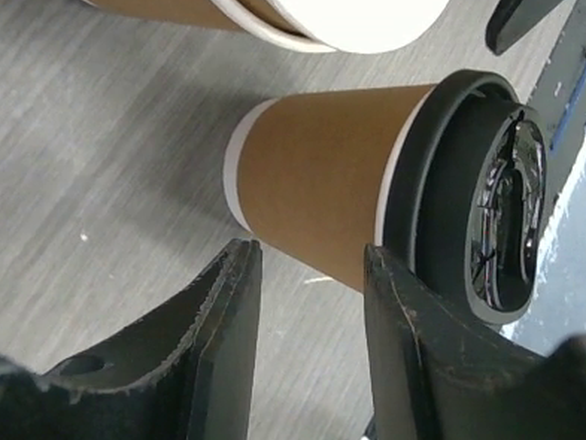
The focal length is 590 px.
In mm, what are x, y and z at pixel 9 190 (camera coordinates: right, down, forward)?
(-86, -9, 182)

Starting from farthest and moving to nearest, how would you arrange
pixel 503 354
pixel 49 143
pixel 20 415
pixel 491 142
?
1. pixel 49 143
2. pixel 491 142
3. pixel 503 354
4. pixel 20 415

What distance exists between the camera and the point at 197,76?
0.22 metres

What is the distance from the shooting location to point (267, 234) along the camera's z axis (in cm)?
22.9

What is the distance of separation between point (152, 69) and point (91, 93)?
0.02 metres

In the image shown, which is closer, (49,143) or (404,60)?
(49,143)

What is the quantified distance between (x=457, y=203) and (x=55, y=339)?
5.47 inches

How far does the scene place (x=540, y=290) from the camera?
48.6 cm

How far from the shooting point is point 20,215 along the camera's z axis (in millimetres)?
185

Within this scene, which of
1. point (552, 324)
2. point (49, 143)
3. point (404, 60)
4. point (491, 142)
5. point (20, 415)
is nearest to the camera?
point (20, 415)

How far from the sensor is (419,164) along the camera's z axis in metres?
0.16

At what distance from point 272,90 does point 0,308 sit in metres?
0.13

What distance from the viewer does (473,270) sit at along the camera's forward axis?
0.543ft

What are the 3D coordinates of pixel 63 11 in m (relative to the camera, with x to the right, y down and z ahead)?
(-0.071, -0.065, 0.181)

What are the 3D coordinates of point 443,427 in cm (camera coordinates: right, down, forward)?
(1.6, 2.2, 6.3)

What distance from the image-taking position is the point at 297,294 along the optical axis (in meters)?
0.28

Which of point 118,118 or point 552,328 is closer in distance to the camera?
point 118,118

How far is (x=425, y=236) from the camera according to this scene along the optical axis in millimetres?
163

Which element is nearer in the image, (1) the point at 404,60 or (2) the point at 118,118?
(2) the point at 118,118

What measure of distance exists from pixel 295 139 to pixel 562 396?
16.7cm

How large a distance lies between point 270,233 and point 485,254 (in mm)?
83

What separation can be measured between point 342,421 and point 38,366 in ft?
0.59

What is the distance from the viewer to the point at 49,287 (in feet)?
0.65
